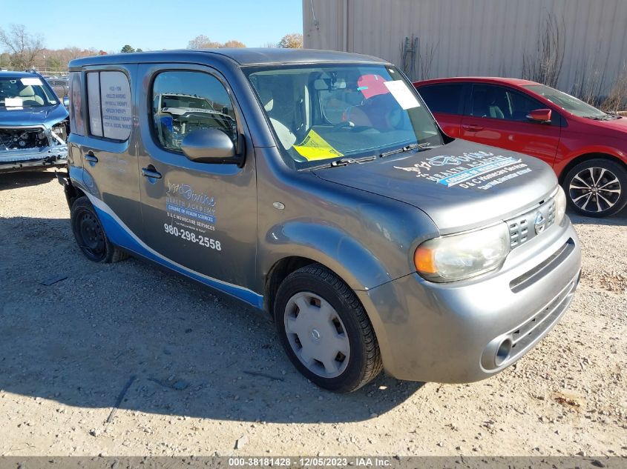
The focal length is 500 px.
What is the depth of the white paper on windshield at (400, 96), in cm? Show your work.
Endpoints: (384, 83), (420, 106)
Physical size ≈ 31.5 cm
Size in pixels = √((420 − 384)² + (106 − 83)²) = 43 px
Depth = focal length × physical size ÷ size in pixels = 500 × 31.5 ÷ 43 = 366.3 cm
